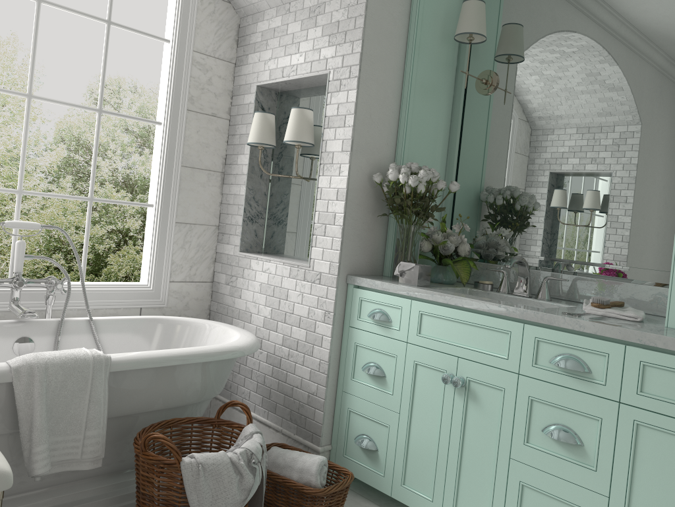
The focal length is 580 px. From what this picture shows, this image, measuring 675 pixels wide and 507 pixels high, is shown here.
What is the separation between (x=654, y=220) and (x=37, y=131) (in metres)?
7.63

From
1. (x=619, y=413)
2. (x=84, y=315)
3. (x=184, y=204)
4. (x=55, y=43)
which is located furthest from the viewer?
(x=55, y=43)

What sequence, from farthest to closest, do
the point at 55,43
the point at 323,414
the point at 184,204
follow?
the point at 55,43 → the point at 184,204 → the point at 323,414

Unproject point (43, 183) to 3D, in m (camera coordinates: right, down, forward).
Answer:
(-4.01, -0.61, 7.97)

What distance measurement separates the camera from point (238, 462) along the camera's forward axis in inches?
85.8

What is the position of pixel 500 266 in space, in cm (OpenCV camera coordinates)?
(92, 21, 331)

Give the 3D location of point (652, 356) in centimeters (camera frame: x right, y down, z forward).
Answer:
(112, 45, 207)

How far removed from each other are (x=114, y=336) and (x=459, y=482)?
1.97 m

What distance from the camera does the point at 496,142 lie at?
3402mm

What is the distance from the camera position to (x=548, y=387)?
2330 mm

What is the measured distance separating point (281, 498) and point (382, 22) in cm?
247

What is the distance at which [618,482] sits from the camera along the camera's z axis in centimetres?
212

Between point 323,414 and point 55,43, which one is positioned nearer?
point 323,414

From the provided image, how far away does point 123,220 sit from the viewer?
8.77m

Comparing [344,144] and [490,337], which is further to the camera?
[344,144]

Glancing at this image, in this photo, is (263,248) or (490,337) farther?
(263,248)

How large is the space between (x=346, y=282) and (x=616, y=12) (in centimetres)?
196

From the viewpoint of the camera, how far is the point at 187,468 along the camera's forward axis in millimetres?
2129

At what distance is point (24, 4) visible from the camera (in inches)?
301

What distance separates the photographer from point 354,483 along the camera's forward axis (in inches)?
127

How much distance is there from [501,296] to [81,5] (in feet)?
24.8

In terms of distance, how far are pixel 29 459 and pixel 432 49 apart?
2.86 m

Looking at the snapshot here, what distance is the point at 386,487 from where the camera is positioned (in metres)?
2.89
